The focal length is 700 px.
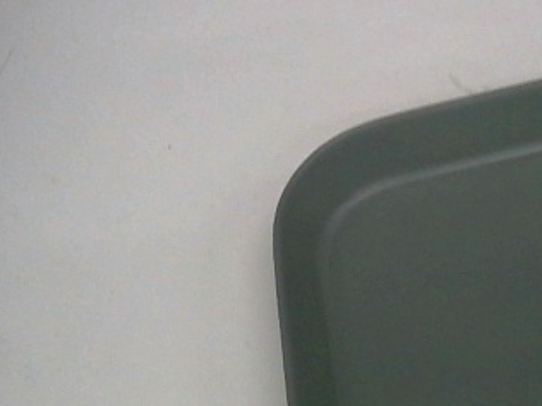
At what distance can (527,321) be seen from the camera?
16.4 centimetres

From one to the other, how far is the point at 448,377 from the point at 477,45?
14.1 cm

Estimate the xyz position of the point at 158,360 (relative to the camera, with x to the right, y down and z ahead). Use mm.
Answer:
(-31, 43, 191)

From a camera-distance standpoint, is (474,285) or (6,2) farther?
(6,2)

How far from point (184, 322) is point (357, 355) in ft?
0.18

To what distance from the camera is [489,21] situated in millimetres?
261

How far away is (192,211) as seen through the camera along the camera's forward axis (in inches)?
9.00

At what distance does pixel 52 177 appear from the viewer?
0.26m

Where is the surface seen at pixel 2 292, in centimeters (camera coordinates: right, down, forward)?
(-8.3, 2.8, 22.6)

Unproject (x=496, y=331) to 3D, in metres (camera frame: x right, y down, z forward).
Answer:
(0.056, 0.032, 0.164)

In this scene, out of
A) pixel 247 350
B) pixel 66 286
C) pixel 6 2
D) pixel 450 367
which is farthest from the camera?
pixel 6 2

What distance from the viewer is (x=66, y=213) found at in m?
0.24

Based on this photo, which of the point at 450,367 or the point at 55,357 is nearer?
the point at 450,367

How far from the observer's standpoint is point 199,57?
0.29 metres

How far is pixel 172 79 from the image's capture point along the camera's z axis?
0.930 ft

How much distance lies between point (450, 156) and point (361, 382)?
76 millimetres

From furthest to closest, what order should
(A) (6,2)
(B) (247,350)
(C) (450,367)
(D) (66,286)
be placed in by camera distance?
(A) (6,2), (D) (66,286), (B) (247,350), (C) (450,367)

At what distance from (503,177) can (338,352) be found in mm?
73

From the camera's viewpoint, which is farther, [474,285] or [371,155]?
[371,155]

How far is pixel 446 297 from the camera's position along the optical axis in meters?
0.17

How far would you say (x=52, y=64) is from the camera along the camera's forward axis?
12.29 inches

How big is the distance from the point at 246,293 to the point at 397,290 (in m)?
0.04

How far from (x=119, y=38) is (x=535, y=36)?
0.567 feet
